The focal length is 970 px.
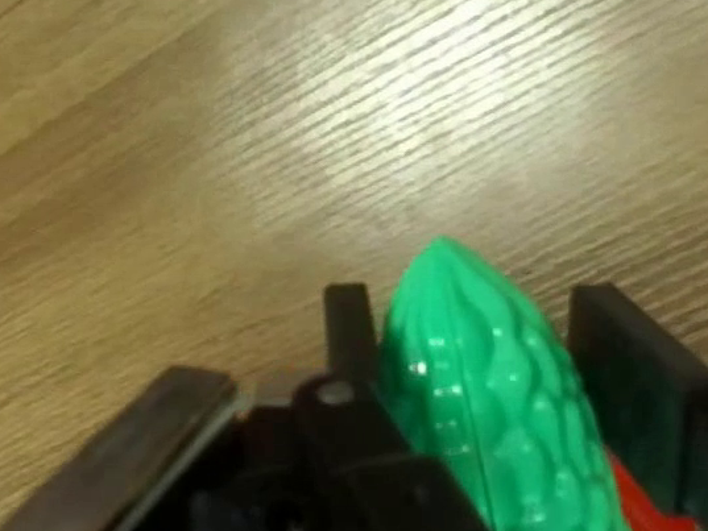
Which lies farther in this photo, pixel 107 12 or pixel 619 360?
pixel 107 12

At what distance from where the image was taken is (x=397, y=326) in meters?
0.159

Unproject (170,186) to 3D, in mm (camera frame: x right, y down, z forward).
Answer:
(-60, -26, 315)

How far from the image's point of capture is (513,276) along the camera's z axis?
27.0 centimetres

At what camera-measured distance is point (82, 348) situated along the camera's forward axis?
326 millimetres

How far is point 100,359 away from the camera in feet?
1.061

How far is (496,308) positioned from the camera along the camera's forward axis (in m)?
0.154

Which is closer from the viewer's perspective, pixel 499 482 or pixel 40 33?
pixel 499 482

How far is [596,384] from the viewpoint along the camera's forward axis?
16.3 cm

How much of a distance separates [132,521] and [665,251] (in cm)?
18.9

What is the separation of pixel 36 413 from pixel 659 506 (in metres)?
0.247

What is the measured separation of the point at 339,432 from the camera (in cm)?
11.9

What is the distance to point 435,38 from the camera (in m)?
0.281

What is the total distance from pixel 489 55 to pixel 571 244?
0.058 metres

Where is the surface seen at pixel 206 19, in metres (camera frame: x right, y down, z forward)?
(-0.048, -0.080, 0.311)

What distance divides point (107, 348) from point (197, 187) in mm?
63

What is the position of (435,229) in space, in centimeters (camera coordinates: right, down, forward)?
(2.3, -1.0, 27.9)

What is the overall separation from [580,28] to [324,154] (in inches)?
3.24

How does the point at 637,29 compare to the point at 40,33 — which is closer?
the point at 637,29

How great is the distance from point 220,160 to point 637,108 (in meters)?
0.128

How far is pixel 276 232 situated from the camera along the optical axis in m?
0.299

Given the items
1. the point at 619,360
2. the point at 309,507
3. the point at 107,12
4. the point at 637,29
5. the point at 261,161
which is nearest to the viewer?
the point at 309,507

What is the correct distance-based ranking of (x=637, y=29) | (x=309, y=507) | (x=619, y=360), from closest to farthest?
(x=309, y=507)
(x=619, y=360)
(x=637, y=29)
